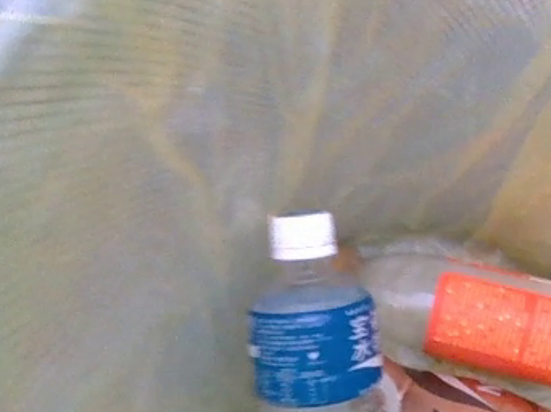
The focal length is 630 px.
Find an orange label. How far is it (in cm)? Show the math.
Position in the image: (490, 325)
Opposite edges: (491, 371), (512, 288)
Apparent size = sqrt((512 - 491)^2 + (371 - 288)^2) = 86 px
True size ≈ 4.7 cm
Distance from the camera = focal length * true size / apparent size = 630 * 4.7 / 86 = 34.4 cm
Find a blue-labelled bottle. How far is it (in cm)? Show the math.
Position in the image: (316, 353)
Opposite edges: (256, 384), (380, 368)
Apparent size = sqrt((380 - 256)^2 + (384 - 368)^2) = 125 px
True size ≈ 5.9 cm
Distance from the camera = focal length * true size / apparent size = 630 * 5.9 / 125 = 29.7 cm
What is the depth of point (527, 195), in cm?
28.5
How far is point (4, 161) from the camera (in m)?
0.126
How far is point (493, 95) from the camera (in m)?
0.214
